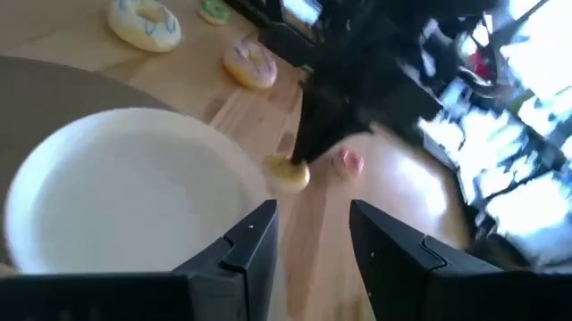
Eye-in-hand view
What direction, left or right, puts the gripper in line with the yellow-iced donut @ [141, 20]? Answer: Pretty sure it's left.
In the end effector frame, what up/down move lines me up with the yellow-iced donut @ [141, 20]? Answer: Looks like 3.6 inches up.
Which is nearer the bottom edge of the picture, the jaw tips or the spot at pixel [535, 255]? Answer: The spot at pixel [535, 255] is nearer the bottom of the picture than the jaw tips.
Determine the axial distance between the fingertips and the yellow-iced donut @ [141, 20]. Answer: 10.7 inches ahead.
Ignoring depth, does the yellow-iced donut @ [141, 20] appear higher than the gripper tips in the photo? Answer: Yes.
